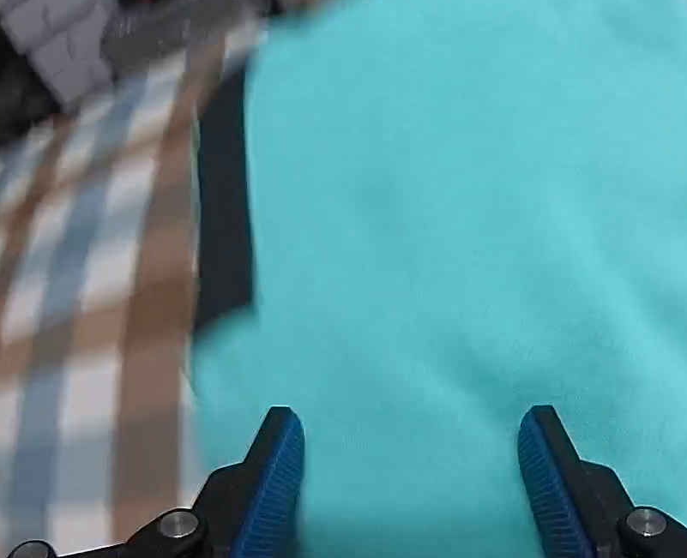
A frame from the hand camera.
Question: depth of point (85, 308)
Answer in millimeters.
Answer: About 427 mm.

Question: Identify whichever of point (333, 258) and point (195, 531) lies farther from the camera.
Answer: Point (333, 258).

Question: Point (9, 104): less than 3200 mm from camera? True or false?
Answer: True.

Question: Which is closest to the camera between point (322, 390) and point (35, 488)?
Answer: Point (322, 390).

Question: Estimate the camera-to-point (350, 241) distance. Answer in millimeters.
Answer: About 163 mm.

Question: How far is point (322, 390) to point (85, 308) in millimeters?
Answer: About 360 mm.

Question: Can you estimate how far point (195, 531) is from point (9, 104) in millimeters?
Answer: About 2003 mm.

